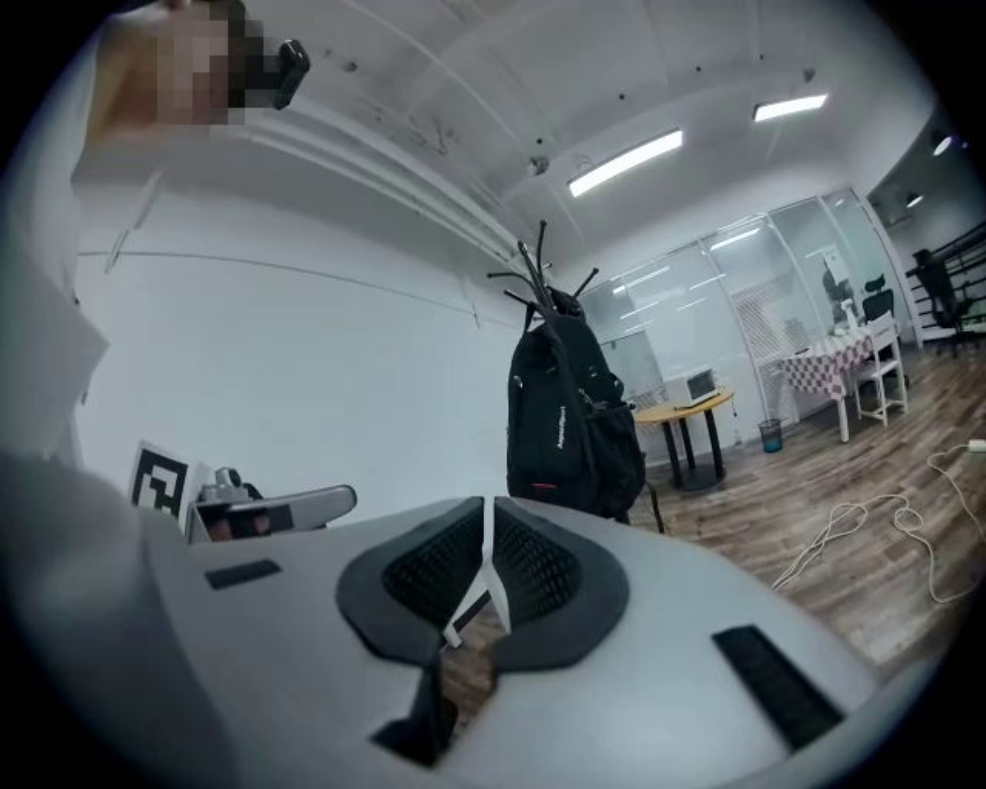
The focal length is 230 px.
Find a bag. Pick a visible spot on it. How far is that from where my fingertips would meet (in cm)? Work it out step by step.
Where the fingertips would meet: at (479, 498), depth ~ 10.7 cm
Bag: at (573, 450), depth ~ 47.4 cm
Forward = object depth - fingertip depth = 47.4 - 10.7 = 36.7 cm
Right of the fingertips ~ 17.8 cm
Down from the fingertips ~ 7.9 cm
Total distance = sqrt(forward**2 + right**2 + down**2) = sqrt(36.7**2 + 17.8**2 + 7.9**2) = 41.5 cm
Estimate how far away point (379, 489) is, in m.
1.04
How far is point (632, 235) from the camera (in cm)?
246.5
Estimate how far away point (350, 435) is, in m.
1.02
